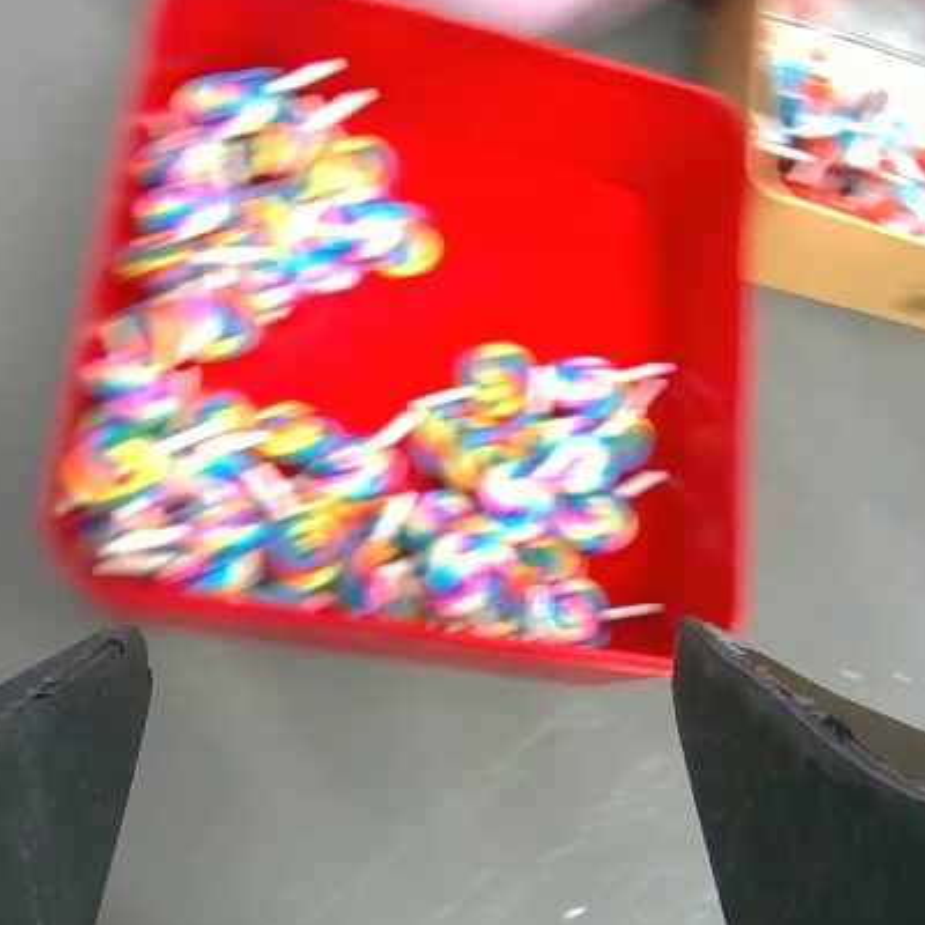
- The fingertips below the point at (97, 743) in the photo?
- No.
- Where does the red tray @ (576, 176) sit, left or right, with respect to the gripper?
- Right.
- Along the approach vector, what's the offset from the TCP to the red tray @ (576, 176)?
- 23.0 cm.
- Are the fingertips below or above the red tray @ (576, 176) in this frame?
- Below.
